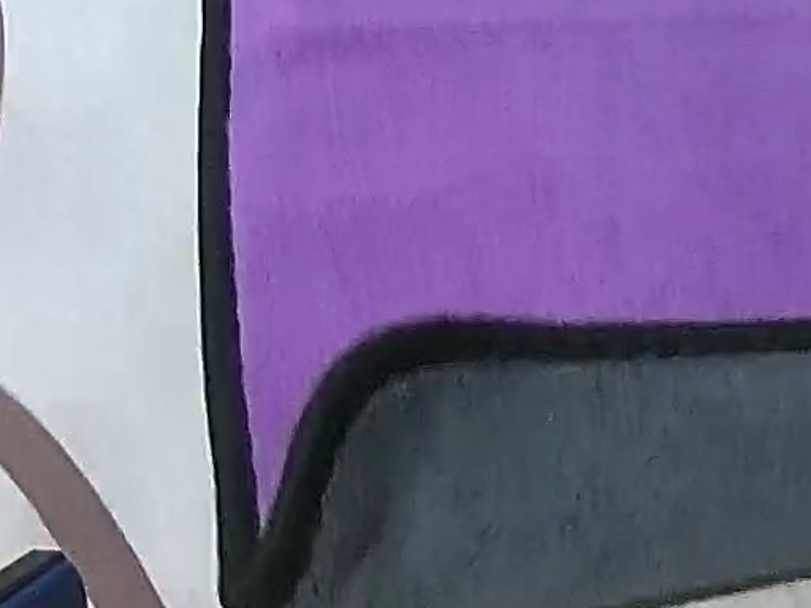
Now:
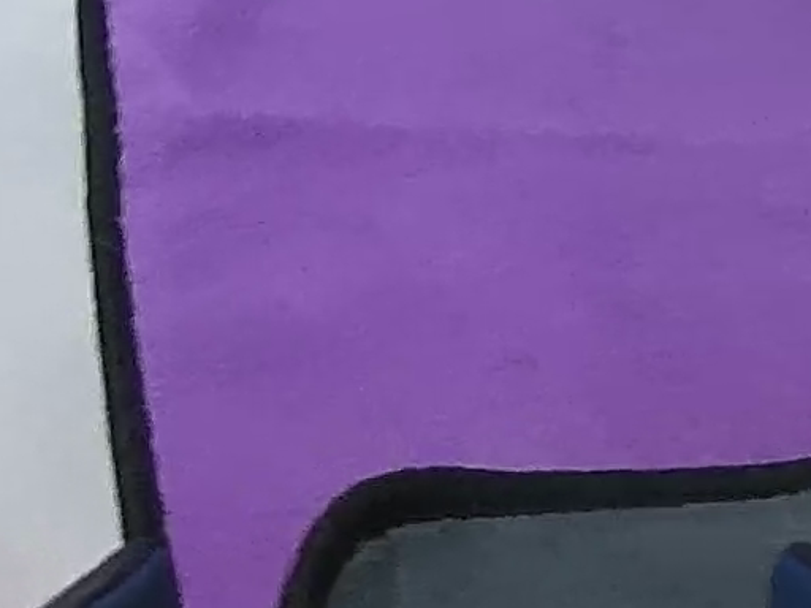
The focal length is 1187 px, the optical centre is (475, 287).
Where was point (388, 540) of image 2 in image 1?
[420, 381]
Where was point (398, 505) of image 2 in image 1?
[431, 349]
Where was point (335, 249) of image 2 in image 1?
[428, 136]
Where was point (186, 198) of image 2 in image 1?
[291, 102]
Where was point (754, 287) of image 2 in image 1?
out of view
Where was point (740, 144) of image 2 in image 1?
out of view
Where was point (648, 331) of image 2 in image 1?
[744, 197]
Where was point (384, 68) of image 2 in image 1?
out of view
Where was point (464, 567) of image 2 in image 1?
[503, 410]
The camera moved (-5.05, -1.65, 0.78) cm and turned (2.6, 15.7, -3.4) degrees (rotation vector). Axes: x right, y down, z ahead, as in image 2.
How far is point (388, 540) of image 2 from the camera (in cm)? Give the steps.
Same point in image 1: (420, 381)
Lens distortion: small
Corrected for the turn = (420, 381) rotated by (-2.6, -15.7, 3.4) degrees = (73, 429)
Disparity in x = 73 - 388 = -315 px
Pixels from centre = 73 - 475 = -402 px
Depth = (focal length * move right - pixels from centre * move ahead) / disparity = (1187 * (-5.05) - (-402) * 0.78) / (-315) = (-5994.35 - (-313.56)) / (-315) = -5680.79 / (-315) = 18.0 cm
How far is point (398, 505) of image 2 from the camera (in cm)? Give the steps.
Same point in image 1: (431, 349)
Lens distortion: small
Corrected for the turn = (431, 349) rotated by (-2.6, -15.7, 3.4) degrees = (87, 395)
Disparity in x = 87 - 398 = -311 px
Pixels from centre = 87 - 475 = -388 px
Depth = (focal length * move right - pixels from centre * move ahead) / disparity = (1187 * (-5.05) - (-388) * 0.78) / (-311) = (-5994.35 - (-302.64)) / (-311) = -5691.71 / (-311) = 18.3 cm
